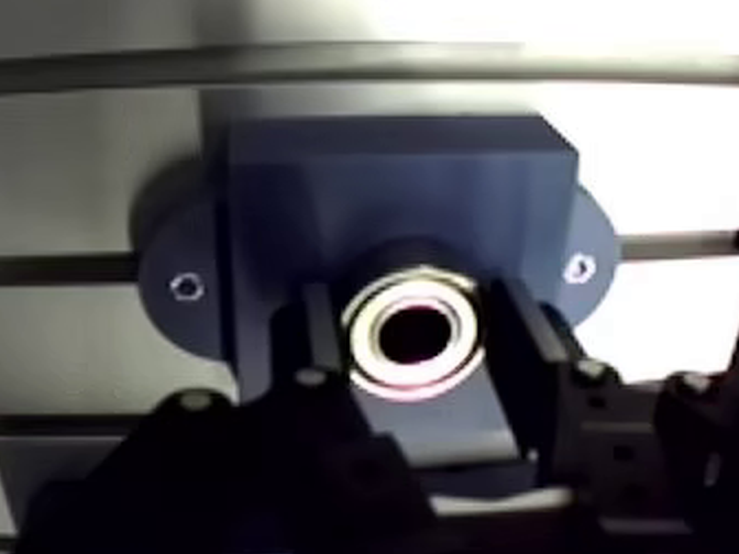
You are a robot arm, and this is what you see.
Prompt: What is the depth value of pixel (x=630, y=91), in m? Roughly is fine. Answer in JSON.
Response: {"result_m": 0.20}

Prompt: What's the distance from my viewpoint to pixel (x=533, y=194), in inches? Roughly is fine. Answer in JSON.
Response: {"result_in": 7}

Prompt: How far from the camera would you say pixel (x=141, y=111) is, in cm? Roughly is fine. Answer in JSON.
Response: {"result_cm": 18}

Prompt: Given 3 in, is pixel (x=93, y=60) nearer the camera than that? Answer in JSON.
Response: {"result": false}

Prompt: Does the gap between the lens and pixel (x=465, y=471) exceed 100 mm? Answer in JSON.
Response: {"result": true}

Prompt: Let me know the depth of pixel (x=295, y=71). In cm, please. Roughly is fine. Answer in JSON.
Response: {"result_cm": 19}

